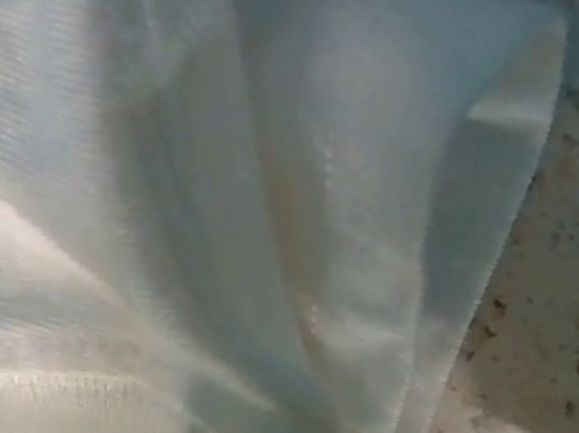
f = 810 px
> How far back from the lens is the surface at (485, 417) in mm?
104 mm
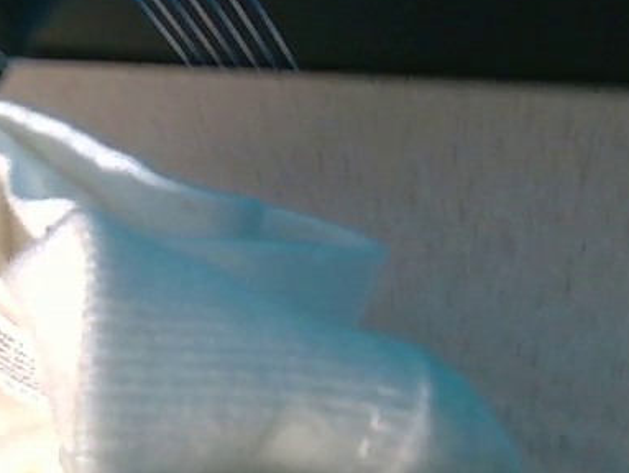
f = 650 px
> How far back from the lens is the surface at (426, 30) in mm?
377 mm
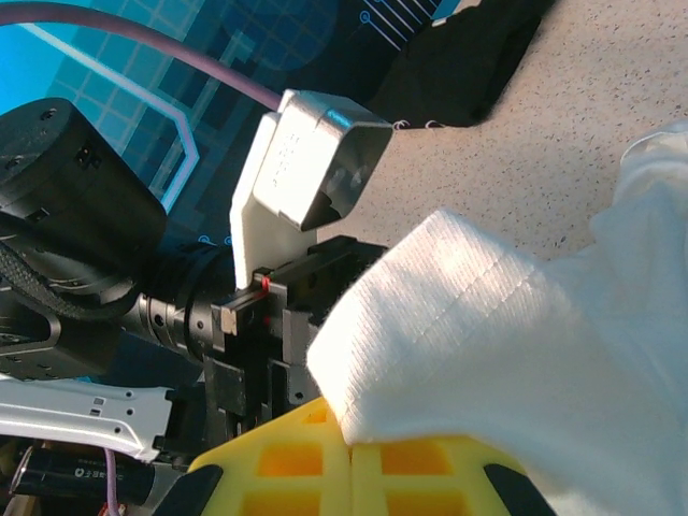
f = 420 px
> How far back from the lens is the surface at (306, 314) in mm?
140 mm
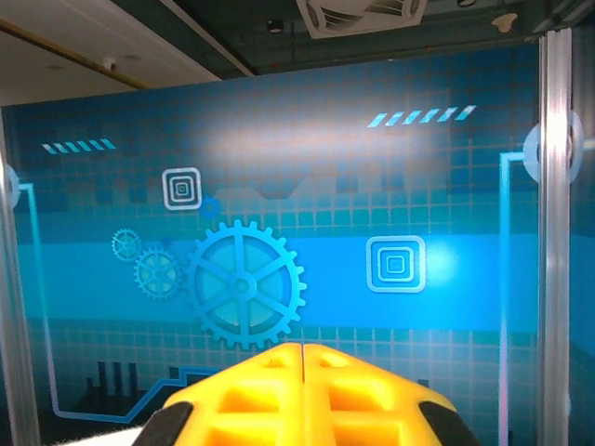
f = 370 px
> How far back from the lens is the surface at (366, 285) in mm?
741 mm
